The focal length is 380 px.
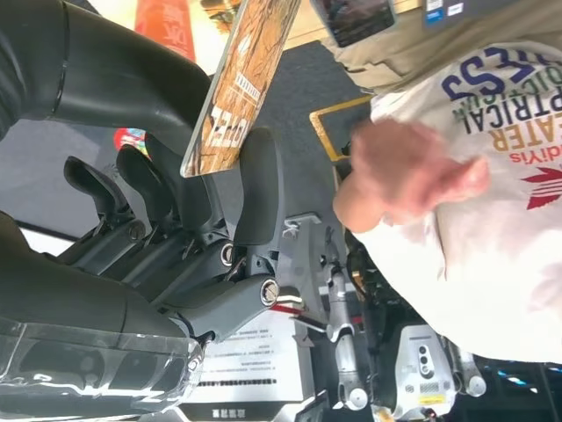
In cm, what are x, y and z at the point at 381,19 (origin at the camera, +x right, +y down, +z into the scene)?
(12.0, -23.1, 47.0)

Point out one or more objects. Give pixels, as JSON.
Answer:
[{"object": "room key", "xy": [248, 84]}]

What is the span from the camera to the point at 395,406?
5.363ft

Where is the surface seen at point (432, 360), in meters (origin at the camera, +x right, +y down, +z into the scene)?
(0.659, 0.657, 1.706)

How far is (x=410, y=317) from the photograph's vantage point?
5.747 ft

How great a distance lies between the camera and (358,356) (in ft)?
5.683

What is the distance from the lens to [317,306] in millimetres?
3269

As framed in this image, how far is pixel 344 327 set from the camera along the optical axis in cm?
176.6

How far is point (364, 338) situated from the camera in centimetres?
181.0

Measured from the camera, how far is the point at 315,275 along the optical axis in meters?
3.373

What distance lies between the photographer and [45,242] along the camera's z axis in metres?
3.023
